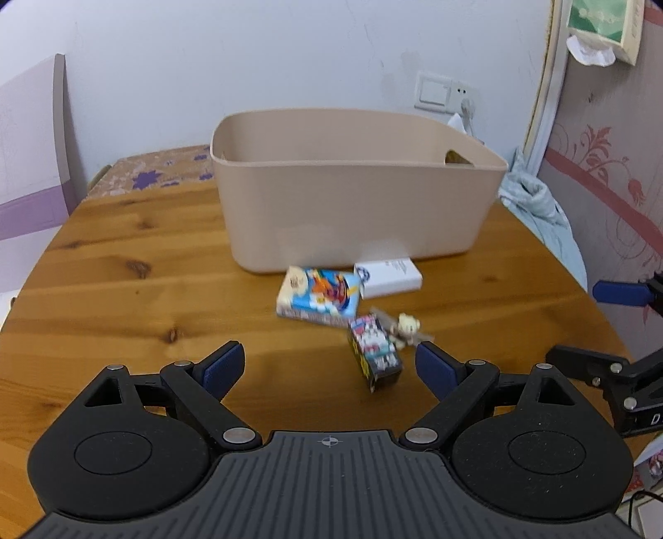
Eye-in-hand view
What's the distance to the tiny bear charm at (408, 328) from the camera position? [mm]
The tiny bear charm at (408, 328) sits about 232 millimetres away.
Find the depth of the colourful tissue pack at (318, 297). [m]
Its depth is about 0.245 metres.
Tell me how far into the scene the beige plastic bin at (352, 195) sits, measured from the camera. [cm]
Around 23.4 centimetres.
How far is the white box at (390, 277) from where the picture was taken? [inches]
Estimated at 11.1 inches.
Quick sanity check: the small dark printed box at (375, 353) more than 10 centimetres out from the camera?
yes
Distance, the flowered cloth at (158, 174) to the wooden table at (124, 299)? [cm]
roughly 30.8 centimetres
